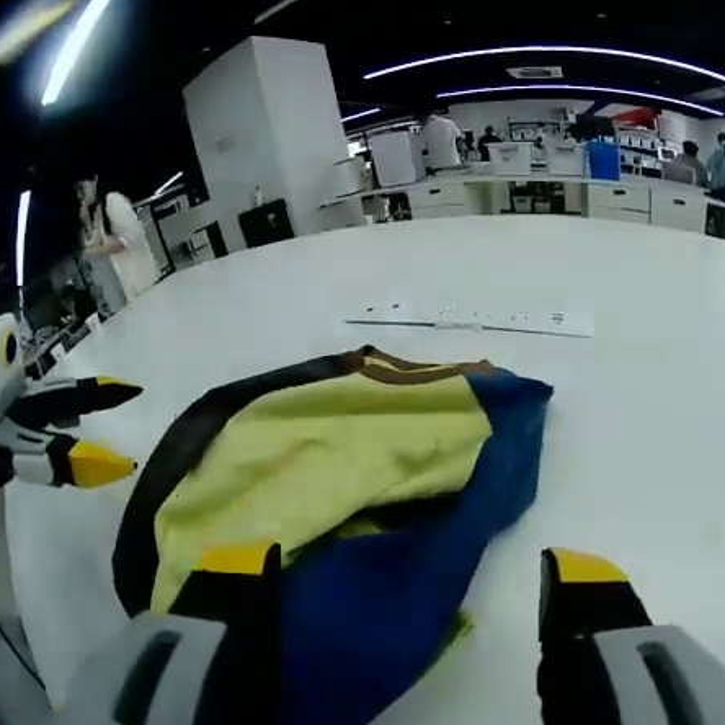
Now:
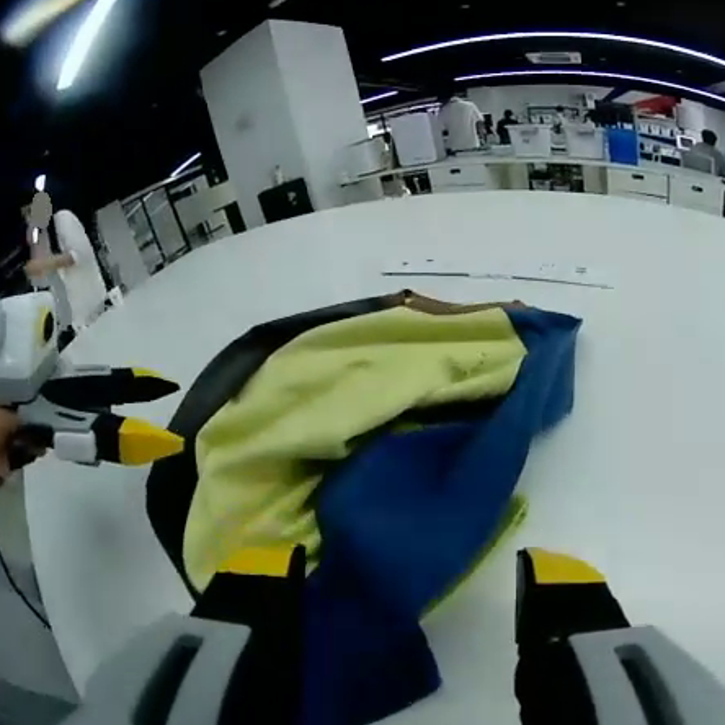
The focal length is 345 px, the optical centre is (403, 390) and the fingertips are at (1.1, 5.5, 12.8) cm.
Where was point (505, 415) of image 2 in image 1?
[460, 516]
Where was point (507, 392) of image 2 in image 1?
[463, 488]
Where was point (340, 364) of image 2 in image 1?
[297, 441]
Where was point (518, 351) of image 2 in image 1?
[480, 434]
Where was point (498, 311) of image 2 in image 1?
[461, 379]
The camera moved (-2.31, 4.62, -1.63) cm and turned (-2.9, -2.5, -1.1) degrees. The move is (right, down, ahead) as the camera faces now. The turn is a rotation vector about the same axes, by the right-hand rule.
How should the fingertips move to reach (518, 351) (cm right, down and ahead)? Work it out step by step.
Same point in image 1: (480, 434)
Lens distortion: small
Corrected for the turn = (480, 434) rotated by (2.9, 2.5, 1.1) degrees = (495, 418)
Shift in y = 418 - 351 = 67 px
Pixels from centre = 418 - 390 = 28 px
Depth = (focal length * move down - pixels from centre * move ahead) / shift = (345 * 4.62 - 28 * (-1.63)) / 67 = (1593.9 - (-45.64)) / 67 = 1639.54 / 67 = 24.5 cm
Right of the camera ~ 8.5 cm
Down from the camera ~ -2.9 cm
Offset = (right, down, depth) - fingertips = (8.5, -2.9, 24.5) - (1.1, 5.5, 12.8) = (7.4, -8.4, 11.7) cm
Between the fingers? no
